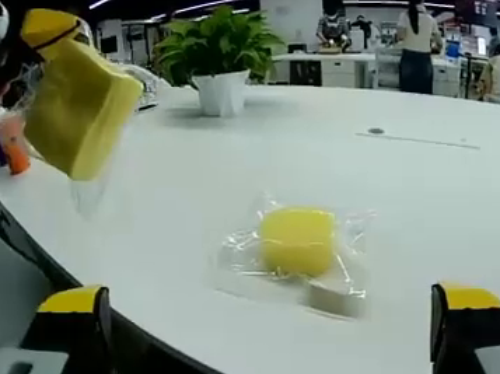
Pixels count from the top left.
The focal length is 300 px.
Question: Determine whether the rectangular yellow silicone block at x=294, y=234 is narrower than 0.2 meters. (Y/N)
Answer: Y

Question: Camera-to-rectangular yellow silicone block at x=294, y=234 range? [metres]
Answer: The camera is separated from the rectangular yellow silicone block at x=294, y=234 by 0.272 meters.

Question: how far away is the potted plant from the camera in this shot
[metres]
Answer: The potted plant has a depth from the camera of 0.766 meters.

